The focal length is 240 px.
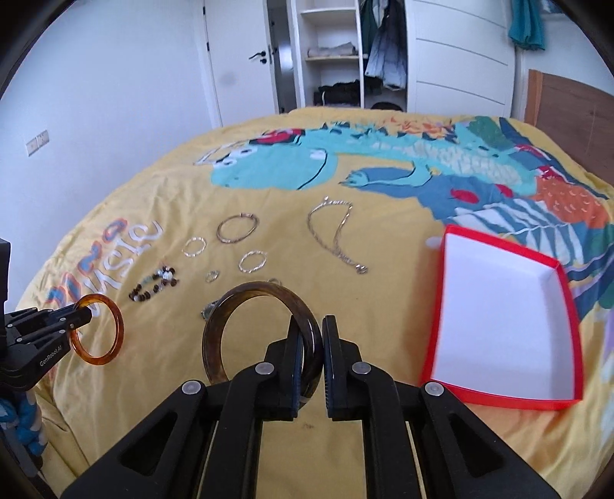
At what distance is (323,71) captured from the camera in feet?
4.681

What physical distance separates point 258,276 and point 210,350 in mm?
173

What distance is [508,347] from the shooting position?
180mm

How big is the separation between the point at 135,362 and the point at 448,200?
1.737 feet

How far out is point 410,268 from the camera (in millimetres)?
270

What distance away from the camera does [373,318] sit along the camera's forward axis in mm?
232

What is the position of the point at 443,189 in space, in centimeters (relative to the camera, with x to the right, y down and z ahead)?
(25.2, -14.1, 39.4)

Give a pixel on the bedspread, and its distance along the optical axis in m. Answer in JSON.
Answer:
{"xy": [384, 307], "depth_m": 0.239}

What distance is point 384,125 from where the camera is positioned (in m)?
0.747

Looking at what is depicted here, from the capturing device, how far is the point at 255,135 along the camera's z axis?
2.587 ft

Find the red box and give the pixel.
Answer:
(507, 399)

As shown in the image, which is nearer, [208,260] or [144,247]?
[208,260]

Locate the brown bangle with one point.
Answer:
[244, 296]

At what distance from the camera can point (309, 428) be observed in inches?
6.35

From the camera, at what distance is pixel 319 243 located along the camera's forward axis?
321 millimetres

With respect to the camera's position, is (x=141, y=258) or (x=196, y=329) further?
(x=141, y=258)

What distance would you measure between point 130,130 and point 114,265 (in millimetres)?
1578

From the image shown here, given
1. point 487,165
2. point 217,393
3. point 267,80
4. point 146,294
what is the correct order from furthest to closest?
1. point 267,80
2. point 487,165
3. point 146,294
4. point 217,393

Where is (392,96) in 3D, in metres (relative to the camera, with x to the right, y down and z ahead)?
(0.630, -1.310, 1.453)

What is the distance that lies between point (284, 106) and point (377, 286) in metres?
1.887
